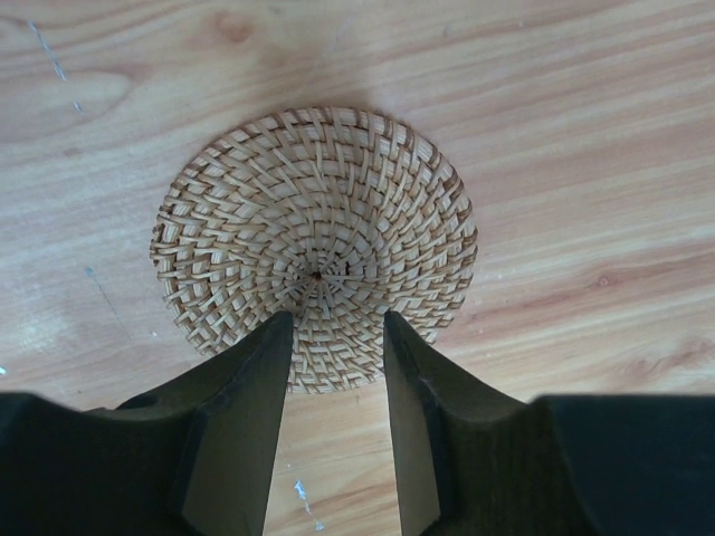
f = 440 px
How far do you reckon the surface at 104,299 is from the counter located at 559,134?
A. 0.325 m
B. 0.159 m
B
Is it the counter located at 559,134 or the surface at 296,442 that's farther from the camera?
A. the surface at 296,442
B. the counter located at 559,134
A
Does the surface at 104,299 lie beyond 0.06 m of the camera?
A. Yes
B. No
A
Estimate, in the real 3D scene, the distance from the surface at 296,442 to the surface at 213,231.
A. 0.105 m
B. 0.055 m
A
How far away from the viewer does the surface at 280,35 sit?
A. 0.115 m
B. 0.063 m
A
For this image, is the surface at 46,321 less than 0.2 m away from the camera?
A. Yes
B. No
A
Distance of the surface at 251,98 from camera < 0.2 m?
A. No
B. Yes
B
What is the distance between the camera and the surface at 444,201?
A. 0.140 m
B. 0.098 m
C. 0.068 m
A
